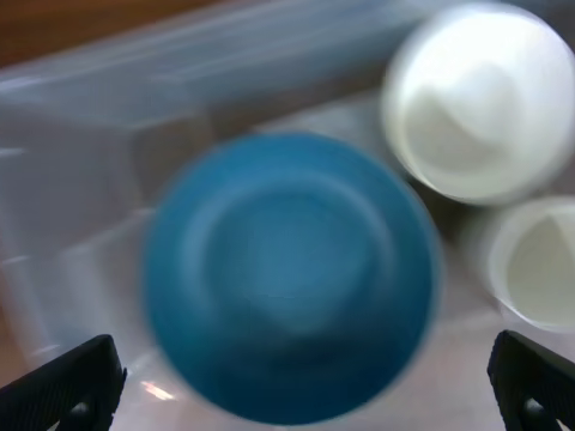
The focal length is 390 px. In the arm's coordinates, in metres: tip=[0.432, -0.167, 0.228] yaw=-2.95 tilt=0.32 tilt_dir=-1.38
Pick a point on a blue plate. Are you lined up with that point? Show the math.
Blue plate: at (291, 265)
Going straight down, the gripper lands at: (310, 224)
Offset right in the picture: about -0.014 m
Offset up in the picture: about -0.033 m
Picture right, in the arm's axes = (cos(yaw), sin(yaw)) = (cos(-2.95), sin(-2.95)) = (-0.982, -0.190)
Picture up, in the arm's axes = (-sin(yaw), cos(yaw)) = (0.190, -0.982)
Move = offset right * picture right + offset up * picture up = -0.014 * (-0.982, -0.190) + (-0.033) * (0.190, -0.982) = (0.007, 0.035) m
Target = tip + move = (0.432, -0.167) + (0.007, 0.035) = (0.439, -0.132) m
Length of the move = sqrt(0.007^2 + 0.035^2) = 0.036 m
Lined up (within 0.02 m)? 0.036 >= 0.02, so no
